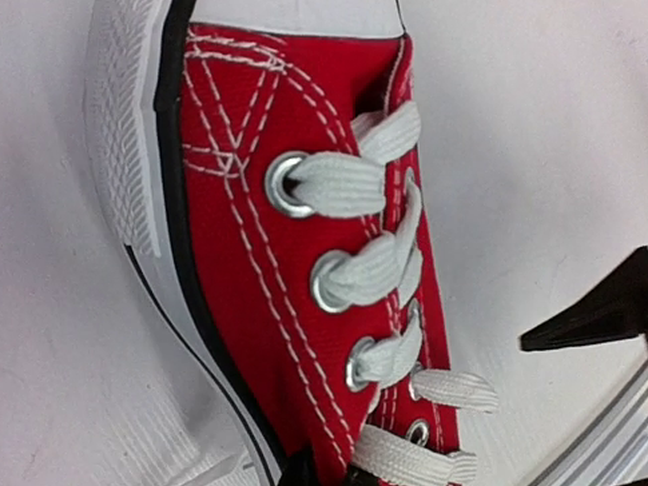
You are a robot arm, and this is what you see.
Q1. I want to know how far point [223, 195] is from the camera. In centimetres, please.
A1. 7.1 cm.

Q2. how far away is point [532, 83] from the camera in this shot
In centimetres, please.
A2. 31.7 cm.

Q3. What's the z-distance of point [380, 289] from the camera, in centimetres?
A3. 8.4 cm.

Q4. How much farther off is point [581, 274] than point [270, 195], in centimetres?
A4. 25.1 cm.

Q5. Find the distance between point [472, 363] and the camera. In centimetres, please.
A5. 28.4 cm.

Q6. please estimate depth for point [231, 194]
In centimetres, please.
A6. 7.1 cm.

